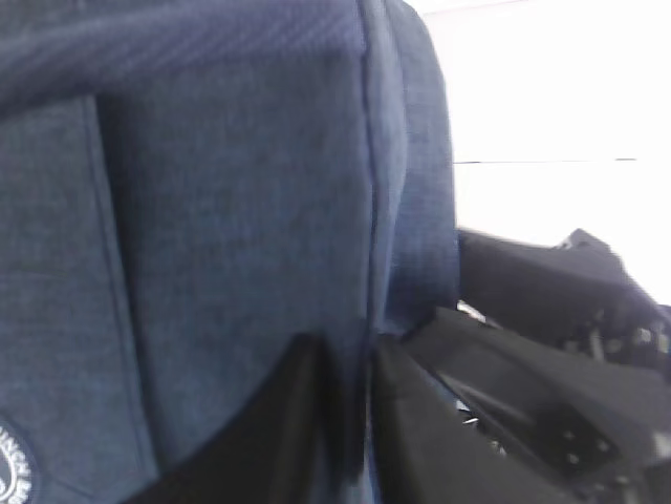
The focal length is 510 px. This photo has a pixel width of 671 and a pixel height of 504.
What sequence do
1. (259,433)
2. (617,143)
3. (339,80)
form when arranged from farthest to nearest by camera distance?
(617,143) → (339,80) → (259,433)

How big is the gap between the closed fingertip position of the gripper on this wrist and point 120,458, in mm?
61

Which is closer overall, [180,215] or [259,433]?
[259,433]

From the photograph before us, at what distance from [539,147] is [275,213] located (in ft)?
2.132

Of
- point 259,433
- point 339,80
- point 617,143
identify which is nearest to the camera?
point 259,433

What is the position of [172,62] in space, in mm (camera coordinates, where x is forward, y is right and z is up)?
(105, -33, 35)

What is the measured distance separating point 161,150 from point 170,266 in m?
0.025

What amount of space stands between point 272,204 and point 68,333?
0.059 m

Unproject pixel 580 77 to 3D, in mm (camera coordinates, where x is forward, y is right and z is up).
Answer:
(642, 301, 194)

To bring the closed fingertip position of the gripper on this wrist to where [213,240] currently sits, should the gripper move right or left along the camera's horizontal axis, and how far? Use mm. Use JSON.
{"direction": "left", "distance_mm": 29}

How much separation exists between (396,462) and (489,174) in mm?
681

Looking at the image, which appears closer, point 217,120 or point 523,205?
point 217,120

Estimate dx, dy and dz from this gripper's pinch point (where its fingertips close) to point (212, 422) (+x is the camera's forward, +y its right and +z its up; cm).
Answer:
(0.4, -3.2, -0.9)

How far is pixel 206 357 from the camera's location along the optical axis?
12.0 cm

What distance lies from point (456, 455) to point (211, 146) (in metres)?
0.074

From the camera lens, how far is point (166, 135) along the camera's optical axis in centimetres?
10.8

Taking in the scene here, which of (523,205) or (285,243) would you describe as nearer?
(285,243)

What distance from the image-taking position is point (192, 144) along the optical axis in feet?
0.354

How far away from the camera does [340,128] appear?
4.08 inches

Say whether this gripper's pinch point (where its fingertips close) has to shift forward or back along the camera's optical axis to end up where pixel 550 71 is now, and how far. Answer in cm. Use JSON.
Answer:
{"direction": "forward", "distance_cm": 53.4}

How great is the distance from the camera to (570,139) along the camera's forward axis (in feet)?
2.186

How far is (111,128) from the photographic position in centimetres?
10.9

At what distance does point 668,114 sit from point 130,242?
0.681 meters

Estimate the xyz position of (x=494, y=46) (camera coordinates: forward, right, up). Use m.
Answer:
(0.672, 0.205, 0.243)

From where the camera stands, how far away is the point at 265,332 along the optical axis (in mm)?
115

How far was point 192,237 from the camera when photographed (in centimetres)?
11.3

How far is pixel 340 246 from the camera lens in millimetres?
108
